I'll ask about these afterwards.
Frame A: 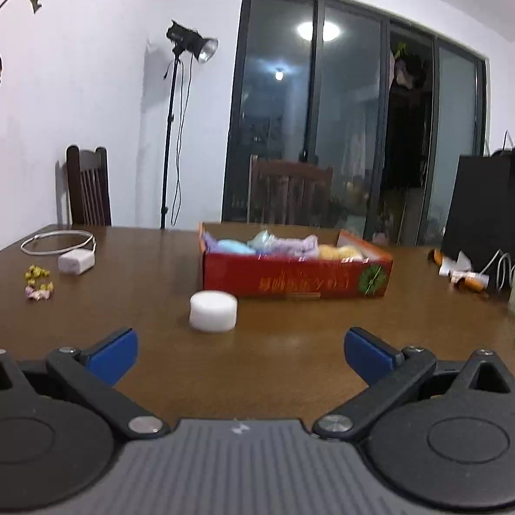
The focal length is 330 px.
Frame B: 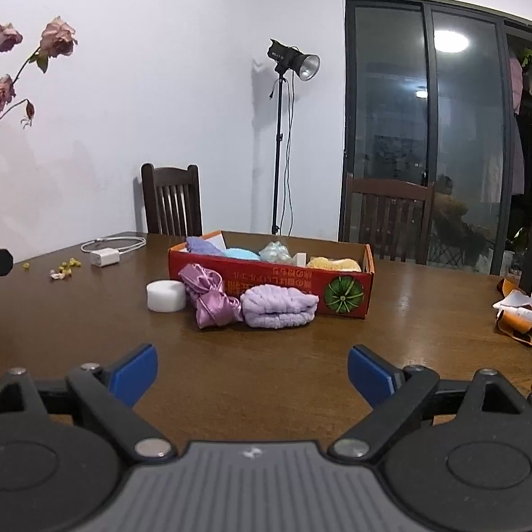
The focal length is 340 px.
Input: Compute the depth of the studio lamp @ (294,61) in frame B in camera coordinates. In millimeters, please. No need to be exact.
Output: Approximately 1690 millimeters
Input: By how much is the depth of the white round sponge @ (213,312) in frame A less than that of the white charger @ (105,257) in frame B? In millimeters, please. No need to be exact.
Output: 296 millimeters
